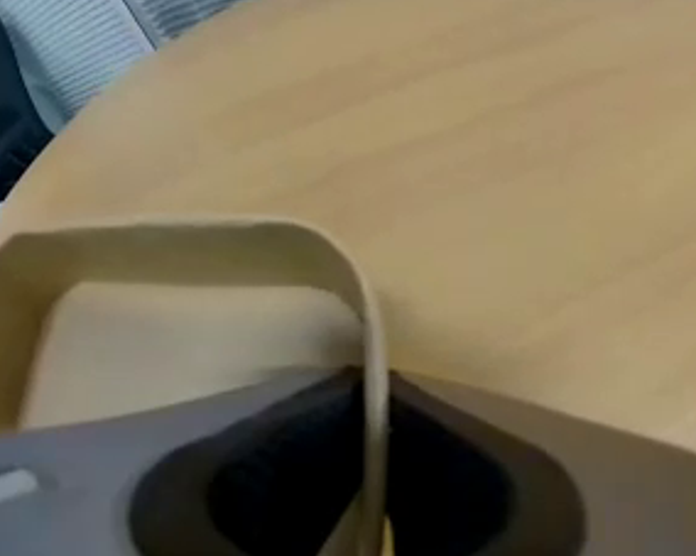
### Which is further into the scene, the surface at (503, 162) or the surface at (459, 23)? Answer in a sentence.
The surface at (459, 23) is further away.

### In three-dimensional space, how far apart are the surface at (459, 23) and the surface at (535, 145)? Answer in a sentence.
That's roughly 7.8 in.

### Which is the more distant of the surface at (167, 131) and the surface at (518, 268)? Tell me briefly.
The surface at (167, 131), I'd say.

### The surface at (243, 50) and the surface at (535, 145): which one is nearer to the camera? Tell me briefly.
The surface at (535, 145), by the look of it.

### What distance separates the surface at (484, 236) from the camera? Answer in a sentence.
The camera is 7.8 in from the surface at (484, 236).

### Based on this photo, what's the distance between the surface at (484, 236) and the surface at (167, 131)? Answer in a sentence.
My estimate is 14.1 in.

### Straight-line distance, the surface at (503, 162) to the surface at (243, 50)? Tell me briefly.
Roughly 15.6 in.

